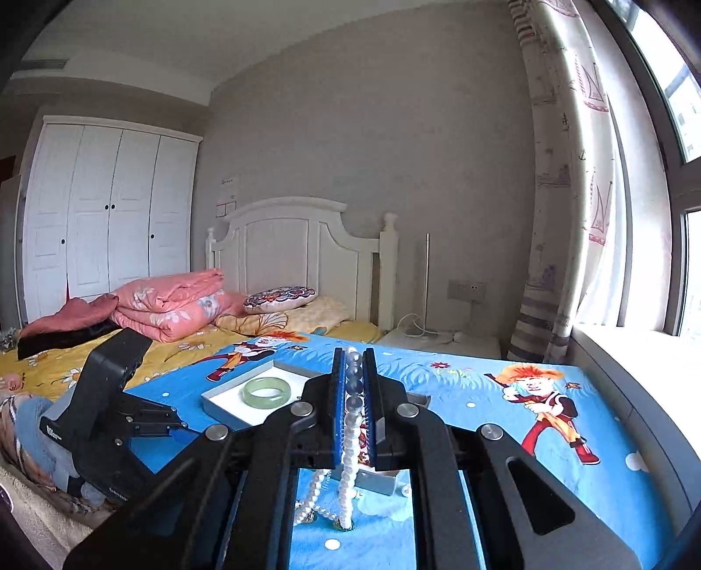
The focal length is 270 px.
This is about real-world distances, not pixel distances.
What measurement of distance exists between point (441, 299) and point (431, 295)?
5.1 centimetres

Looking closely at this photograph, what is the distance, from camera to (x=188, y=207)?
2.109m

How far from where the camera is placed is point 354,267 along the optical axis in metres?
1.406

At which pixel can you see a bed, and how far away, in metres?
(178,347), 0.958 metres

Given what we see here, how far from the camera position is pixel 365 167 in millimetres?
1361

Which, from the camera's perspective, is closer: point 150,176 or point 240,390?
point 240,390

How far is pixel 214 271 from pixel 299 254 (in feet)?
1.704

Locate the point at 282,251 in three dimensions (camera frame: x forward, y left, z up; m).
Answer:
(1.611, 0.428, 0.239)

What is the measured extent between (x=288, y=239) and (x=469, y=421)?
1448mm

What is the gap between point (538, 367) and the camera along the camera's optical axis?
0.477m

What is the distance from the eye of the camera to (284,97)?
157.1 cm

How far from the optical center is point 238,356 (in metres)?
0.554

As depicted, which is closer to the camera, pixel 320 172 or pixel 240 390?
pixel 240 390

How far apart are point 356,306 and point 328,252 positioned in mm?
331

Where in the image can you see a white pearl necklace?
(351,439)

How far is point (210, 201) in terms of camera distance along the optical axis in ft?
6.570

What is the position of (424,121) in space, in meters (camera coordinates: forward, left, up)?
(1.180, -0.377, 0.881)

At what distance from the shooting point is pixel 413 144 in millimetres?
1226

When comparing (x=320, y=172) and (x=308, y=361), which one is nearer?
(x=308, y=361)
